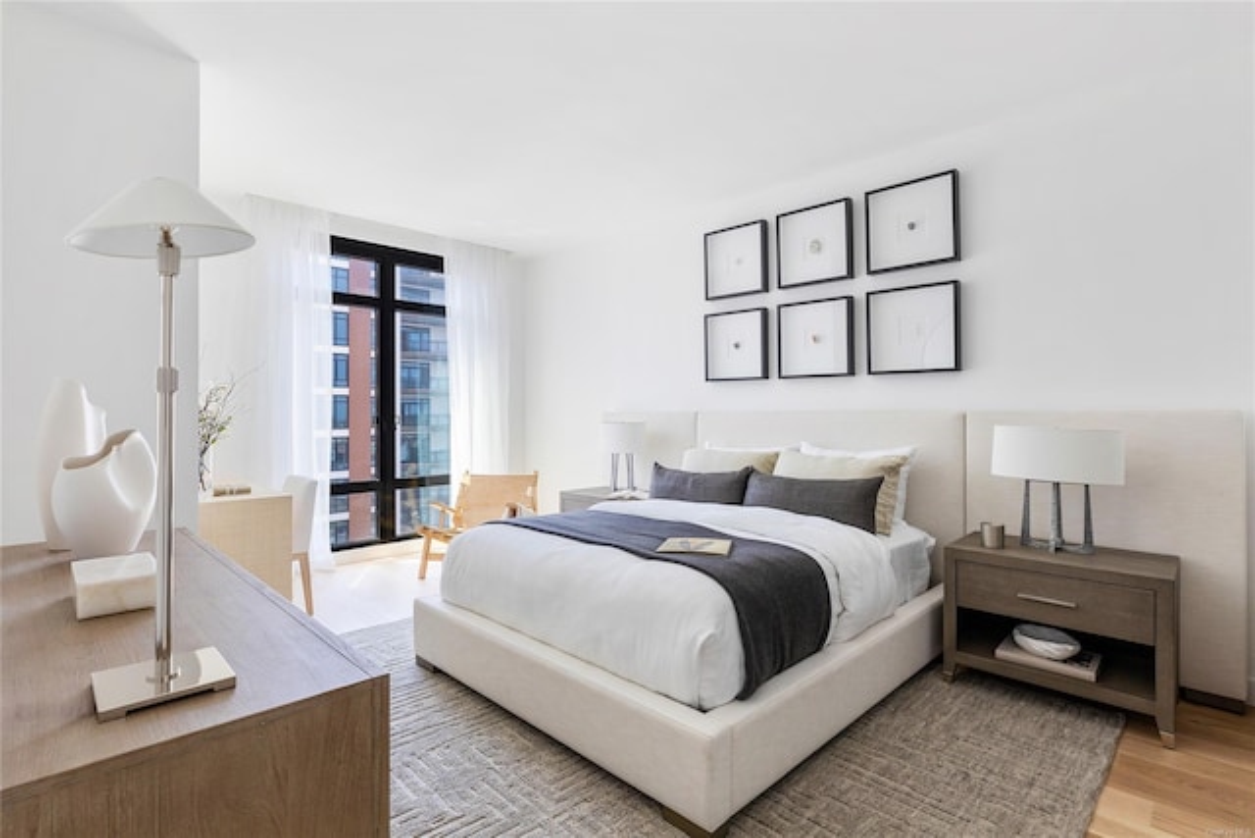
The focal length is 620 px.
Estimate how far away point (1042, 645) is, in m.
2.523
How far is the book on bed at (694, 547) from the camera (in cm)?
232.2
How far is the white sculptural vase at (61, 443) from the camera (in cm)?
145.3
